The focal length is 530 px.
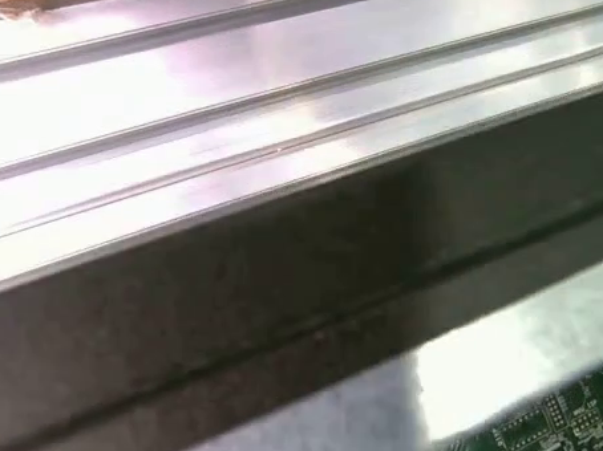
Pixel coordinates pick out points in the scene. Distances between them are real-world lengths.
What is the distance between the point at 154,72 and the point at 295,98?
5.8cm

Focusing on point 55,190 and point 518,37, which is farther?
point 518,37

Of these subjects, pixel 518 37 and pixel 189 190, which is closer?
pixel 189 190

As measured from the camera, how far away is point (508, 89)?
247 mm

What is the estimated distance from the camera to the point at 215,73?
219mm

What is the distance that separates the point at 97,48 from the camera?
0.211 metres

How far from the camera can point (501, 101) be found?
0.800 ft

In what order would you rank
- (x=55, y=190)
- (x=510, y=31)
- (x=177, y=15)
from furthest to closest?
(x=510, y=31) > (x=177, y=15) > (x=55, y=190)

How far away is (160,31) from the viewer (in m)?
0.218

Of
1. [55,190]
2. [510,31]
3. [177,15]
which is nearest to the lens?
[55,190]

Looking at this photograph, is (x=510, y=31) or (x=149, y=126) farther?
(x=510, y=31)

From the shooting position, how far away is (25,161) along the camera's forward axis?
0.640 feet

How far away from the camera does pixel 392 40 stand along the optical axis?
0.784 ft

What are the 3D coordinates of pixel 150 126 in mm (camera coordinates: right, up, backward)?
(-59, 39, -209)

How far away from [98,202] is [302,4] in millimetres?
121

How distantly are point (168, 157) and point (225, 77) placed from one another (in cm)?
4.1

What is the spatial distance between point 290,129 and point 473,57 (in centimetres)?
9.7

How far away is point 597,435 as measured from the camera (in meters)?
0.194

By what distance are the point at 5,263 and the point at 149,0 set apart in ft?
0.387

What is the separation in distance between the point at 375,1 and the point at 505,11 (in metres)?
0.067

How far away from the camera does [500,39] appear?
0.254 meters

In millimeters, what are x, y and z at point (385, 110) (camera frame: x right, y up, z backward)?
(37, 50, -232)

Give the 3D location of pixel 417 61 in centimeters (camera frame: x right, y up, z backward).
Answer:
(5.3, 7.4, -24.1)
